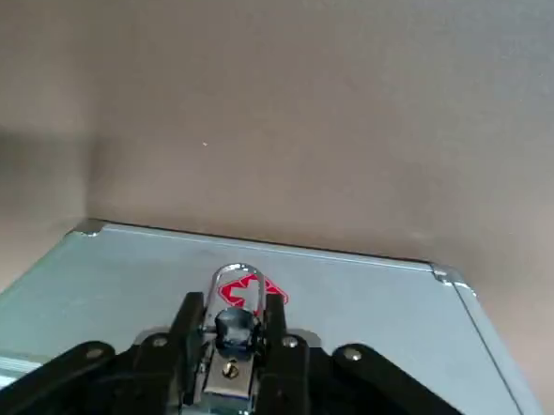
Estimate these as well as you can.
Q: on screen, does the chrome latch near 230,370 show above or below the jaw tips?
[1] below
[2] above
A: 1
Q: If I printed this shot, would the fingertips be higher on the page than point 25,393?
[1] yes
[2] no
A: 1
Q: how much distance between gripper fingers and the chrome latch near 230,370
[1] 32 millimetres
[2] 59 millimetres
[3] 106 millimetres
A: 1
